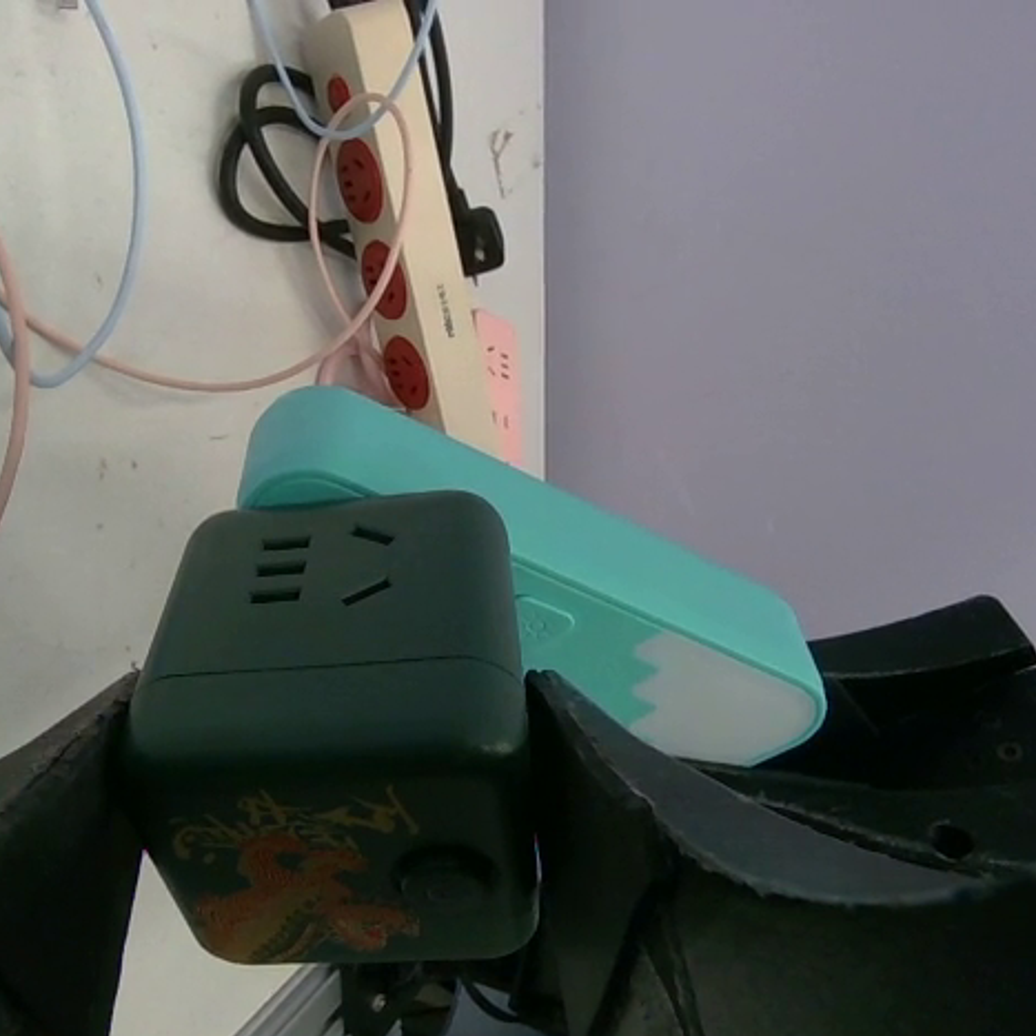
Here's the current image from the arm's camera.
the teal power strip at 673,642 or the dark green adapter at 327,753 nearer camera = the dark green adapter
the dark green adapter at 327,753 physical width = 0.052 meters
